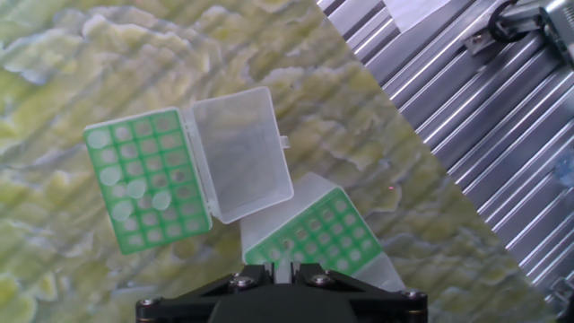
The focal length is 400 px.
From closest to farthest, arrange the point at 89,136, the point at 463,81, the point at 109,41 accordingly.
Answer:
the point at 89,136, the point at 109,41, the point at 463,81

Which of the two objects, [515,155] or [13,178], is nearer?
[13,178]

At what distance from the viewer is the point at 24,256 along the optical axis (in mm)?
492

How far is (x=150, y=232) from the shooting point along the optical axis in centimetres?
38.1

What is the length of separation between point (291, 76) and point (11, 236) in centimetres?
39.2

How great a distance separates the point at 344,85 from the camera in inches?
21.18

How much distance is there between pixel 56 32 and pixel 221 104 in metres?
0.201

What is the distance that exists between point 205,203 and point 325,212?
0.395ft

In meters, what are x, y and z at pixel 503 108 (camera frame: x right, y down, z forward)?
(0.310, -0.072, 0.590)

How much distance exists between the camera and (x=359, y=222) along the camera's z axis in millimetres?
422

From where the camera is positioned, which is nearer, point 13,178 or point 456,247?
point 13,178

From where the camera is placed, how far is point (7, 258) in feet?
1.605

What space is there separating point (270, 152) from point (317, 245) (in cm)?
15.6

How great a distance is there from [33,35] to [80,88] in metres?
0.075

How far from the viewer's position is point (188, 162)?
1.248 ft

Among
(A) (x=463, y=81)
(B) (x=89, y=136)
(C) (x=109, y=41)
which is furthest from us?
(A) (x=463, y=81)

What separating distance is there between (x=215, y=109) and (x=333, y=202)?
0.198m

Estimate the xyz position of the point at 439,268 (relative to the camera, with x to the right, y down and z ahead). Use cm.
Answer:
(22.2, 16.4, 60.1)

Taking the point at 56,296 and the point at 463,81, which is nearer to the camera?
the point at 56,296

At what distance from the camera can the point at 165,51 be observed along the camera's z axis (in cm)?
49.0

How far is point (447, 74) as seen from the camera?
22.33 inches

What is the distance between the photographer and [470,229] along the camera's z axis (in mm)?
602

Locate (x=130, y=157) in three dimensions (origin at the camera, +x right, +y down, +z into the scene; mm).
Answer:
(-144, 0, 368)
